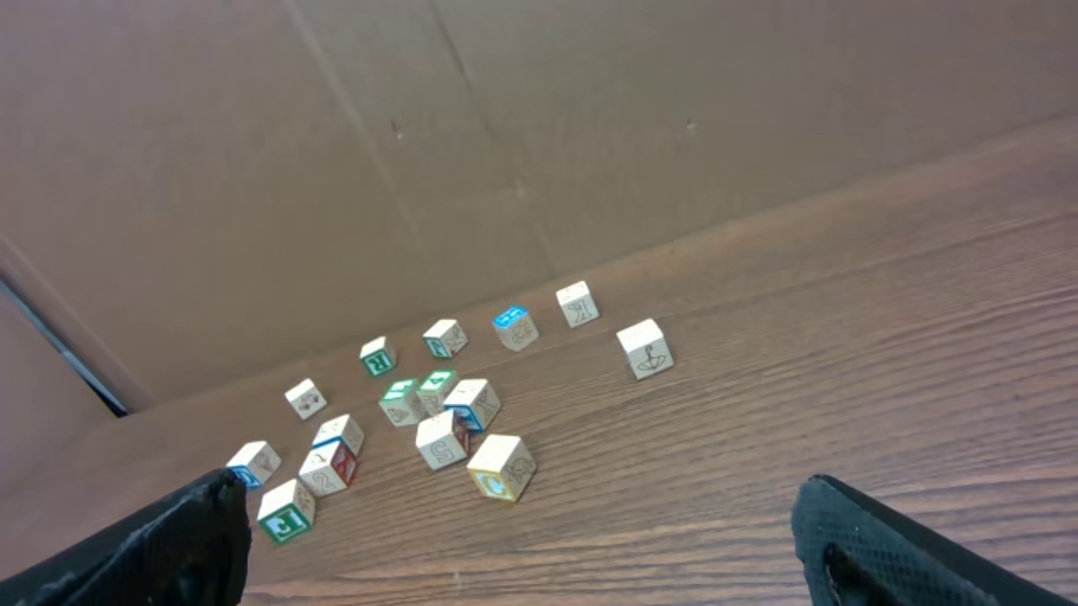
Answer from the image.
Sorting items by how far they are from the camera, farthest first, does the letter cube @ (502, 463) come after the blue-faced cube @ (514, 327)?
yes
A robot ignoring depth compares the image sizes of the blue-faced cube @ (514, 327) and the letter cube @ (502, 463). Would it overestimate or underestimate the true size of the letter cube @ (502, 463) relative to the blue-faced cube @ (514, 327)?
overestimate
